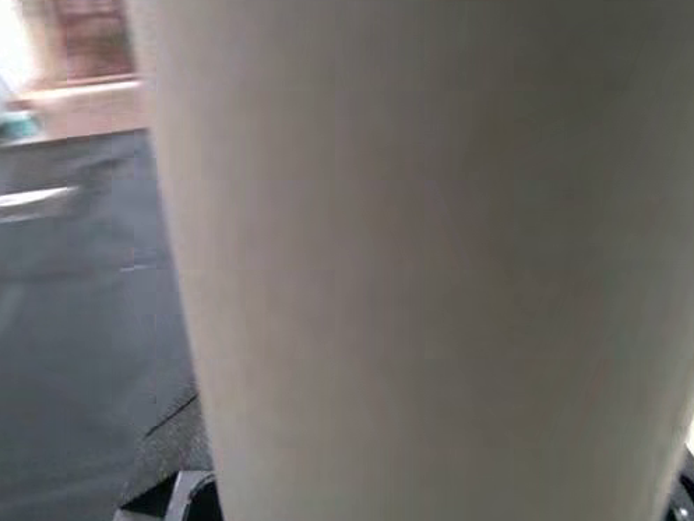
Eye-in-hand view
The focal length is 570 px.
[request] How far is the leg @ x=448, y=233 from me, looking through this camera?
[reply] 4.3 cm
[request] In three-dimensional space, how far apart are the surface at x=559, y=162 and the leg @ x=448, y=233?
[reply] 0.9 cm
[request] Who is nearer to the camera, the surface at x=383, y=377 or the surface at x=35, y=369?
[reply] the surface at x=383, y=377
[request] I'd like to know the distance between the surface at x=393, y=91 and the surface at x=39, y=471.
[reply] 27.3 cm
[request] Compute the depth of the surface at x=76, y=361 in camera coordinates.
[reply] 31.2 cm
